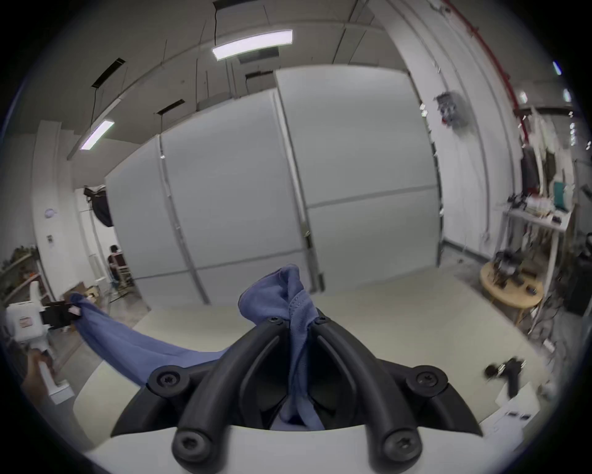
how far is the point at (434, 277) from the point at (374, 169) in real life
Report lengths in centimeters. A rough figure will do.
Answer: 82 cm.
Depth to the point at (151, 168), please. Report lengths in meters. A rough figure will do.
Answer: 1.08 m.
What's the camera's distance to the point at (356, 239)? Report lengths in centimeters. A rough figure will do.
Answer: 124 cm.
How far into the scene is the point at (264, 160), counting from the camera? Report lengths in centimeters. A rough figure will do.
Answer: 110 cm.
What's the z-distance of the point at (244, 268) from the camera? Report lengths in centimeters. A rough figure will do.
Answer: 131 cm.
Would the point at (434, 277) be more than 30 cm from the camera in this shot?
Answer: Yes.
